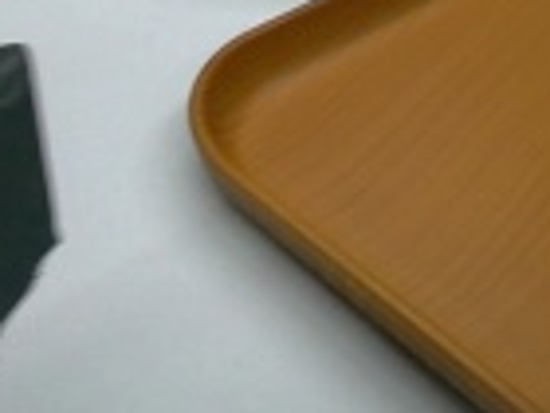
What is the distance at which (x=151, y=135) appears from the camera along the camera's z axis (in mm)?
191

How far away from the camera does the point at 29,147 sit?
85mm

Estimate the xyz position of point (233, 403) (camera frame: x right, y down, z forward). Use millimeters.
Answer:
(-6, 31, 143)

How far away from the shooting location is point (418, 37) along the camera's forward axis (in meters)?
0.214

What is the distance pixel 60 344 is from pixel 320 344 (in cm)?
4.4

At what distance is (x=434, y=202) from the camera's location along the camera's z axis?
0.170 meters

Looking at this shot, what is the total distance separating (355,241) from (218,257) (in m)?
0.026

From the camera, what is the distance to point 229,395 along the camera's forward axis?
14.4cm

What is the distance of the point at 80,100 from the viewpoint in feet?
0.655

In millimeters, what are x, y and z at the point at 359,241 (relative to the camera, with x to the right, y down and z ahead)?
(17, 7, 163)

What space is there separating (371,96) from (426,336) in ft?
0.248

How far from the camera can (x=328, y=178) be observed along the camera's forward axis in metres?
0.176

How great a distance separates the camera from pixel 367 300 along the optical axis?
0.145 meters

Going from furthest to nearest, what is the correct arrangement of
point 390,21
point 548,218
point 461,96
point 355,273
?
point 390,21
point 461,96
point 548,218
point 355,273

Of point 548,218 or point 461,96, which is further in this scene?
point 461,96

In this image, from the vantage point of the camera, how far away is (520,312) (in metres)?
0.150

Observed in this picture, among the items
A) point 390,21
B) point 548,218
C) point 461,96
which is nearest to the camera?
point 548,218

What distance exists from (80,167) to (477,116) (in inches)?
3.44

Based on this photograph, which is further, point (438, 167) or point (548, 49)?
point (548, 49)

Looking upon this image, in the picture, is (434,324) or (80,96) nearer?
(434,324)

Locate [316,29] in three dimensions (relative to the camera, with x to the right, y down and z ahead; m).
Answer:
(0.010, -0.043, 0.205)

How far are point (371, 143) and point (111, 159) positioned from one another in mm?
55

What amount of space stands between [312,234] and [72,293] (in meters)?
0.044
